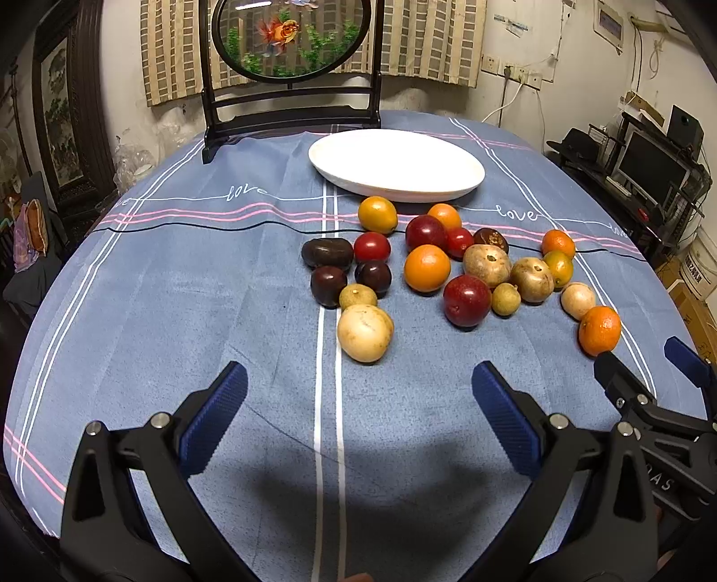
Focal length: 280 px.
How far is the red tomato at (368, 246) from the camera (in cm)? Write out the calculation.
Real span ≈ 3.1 cm
Edges: (354, 248), (390, 245)
Apparent span = √((390 − 354)² + (248 − 245)²) = 36 px
Distance from the camera = focal length × real span ÷ apparent span = 280 × 3.1 ÷ 36 = 24.1 cm
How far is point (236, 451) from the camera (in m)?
0.130
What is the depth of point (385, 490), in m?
0.121
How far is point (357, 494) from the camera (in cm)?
11.9
